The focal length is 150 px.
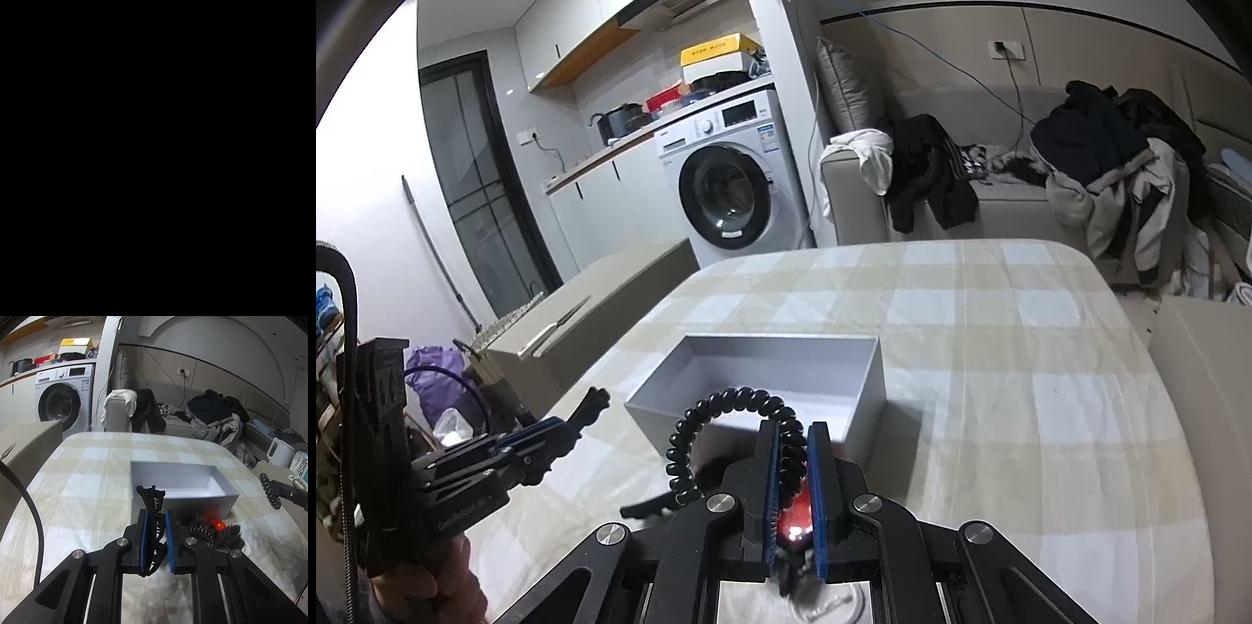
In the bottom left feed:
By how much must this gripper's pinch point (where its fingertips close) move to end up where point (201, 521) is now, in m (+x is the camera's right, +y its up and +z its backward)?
(0.075, -0.040, -0.087)

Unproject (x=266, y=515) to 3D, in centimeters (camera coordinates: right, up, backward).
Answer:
(28.0, -11.0, -26.9)

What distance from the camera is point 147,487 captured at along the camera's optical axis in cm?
29.3

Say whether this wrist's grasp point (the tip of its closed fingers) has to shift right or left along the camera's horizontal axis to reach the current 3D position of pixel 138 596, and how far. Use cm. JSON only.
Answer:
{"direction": "left", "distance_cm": 2.1}

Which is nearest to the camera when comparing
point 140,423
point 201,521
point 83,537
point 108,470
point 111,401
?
point 83,537

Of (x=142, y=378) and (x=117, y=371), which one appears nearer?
(x=117, y=371)

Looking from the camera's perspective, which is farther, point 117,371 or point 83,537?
point 117,371

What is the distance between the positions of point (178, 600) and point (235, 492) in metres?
0.194

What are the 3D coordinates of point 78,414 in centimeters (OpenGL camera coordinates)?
(-64.9, 49.1, -108.2)

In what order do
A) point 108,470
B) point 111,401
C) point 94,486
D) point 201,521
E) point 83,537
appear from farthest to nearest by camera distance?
point 111,401 > point 108,470 > point 94,486 > point 201,521 > point 83,537

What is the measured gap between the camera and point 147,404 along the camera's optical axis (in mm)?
1236

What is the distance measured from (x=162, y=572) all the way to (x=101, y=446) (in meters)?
0.389

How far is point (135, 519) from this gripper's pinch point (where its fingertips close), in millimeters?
85

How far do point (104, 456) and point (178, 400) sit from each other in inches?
55.61

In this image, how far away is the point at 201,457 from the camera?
0.476 meters

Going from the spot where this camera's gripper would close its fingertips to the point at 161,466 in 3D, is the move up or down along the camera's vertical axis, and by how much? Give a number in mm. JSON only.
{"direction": "up", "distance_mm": 49}

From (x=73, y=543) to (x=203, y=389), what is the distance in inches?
83.26

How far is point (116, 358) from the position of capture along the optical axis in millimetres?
1016

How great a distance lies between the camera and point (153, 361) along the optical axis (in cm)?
143.1

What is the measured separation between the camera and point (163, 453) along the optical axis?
457mm

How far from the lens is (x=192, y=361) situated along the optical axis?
148.0 centimetres

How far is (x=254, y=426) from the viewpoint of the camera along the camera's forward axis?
1.726 meters

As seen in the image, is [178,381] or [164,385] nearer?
[164,385]

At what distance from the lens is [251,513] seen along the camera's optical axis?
0.273 m

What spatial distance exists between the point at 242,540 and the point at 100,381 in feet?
4.554

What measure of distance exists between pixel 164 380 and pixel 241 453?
129.4cm

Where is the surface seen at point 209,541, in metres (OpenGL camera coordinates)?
(0.077, -0.099, -0.176)
